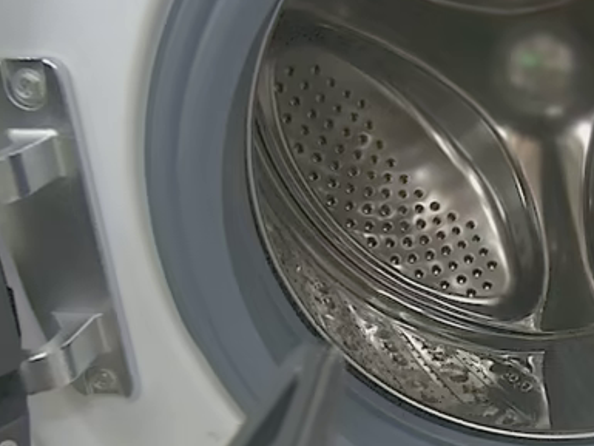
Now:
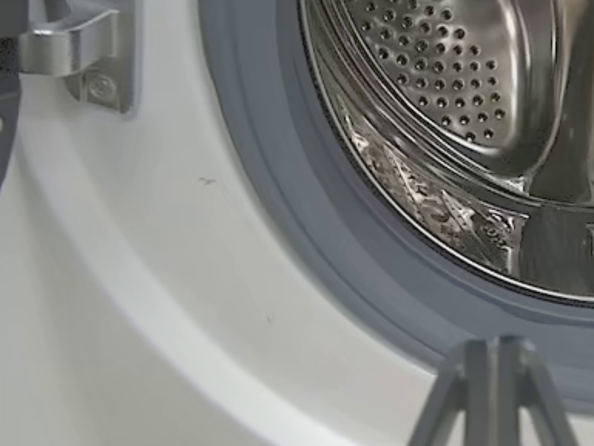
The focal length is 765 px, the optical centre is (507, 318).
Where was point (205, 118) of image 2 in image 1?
[199, 380]
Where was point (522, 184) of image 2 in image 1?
[532, 322]
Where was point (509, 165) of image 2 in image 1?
[515, 309]
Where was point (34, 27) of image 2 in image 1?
[31, 353]
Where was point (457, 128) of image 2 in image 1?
[457, 289]
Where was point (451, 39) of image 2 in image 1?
[428, 212]
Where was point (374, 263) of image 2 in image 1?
out of view
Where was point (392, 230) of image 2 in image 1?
[400, 422]
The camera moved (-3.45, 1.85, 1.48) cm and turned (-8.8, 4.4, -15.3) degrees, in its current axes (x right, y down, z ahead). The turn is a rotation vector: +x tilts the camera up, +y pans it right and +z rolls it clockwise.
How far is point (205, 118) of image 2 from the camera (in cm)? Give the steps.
In image 1: (199, 380)
Lens distortion: small
Without the rotation = (199, 380) rotated by (8.8, -4.4, 15.3) degrees = (136, 168)
Shift in x = 136 - 205 = -69 px
Pixels from centre = 136 - 507 = -371 px
Depth = (focal length * move right - pixels from centre * move ahead) / shift = (765 * (-3.45) - (-371) * 1.48) / (-69) = (-2639.25 - (-549.08)) / (-69) = -2090.17 / (-69) = 30.3 cm
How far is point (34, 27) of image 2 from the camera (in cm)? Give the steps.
In image 1: (31, 353)
Lens distortion: too large to triangulate
Depth ~ 25.6 cm
